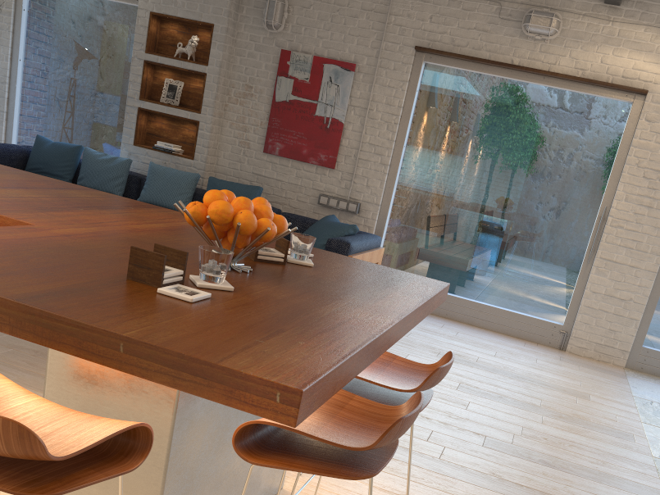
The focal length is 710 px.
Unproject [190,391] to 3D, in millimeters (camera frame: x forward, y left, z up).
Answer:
(1300, 257, -264)

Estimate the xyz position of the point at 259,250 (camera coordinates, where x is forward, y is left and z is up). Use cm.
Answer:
(240, 23, -1)

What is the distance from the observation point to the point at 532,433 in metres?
4.03

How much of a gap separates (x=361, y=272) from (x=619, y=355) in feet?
14.9

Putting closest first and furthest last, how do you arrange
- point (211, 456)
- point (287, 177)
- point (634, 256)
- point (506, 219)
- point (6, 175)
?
point (211, 456) < point (6, 175) < point (634, 256) < point (506, 219) < point (287, 177)

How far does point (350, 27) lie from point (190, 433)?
5679mm

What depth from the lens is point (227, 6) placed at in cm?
707

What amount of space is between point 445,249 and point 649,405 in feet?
7.85

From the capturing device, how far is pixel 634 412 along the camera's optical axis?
16.2 feet

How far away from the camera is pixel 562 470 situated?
354 cm

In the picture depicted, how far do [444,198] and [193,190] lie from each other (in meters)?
2.36

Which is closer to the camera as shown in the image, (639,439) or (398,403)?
(398,403)

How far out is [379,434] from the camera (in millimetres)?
1785

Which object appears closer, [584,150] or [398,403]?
[398,403]

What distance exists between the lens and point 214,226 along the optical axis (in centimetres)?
208

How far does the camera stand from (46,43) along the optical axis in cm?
803

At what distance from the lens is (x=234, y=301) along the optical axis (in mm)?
1770

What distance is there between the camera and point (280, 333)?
5.17ft

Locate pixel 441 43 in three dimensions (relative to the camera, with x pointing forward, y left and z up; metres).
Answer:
(6.65, -0.99, 1.78)

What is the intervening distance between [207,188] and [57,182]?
142 inches

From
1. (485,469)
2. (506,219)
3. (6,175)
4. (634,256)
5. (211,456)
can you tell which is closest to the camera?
(211,456)

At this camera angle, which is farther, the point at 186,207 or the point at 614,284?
the point at 614,284

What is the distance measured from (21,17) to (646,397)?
7.18m
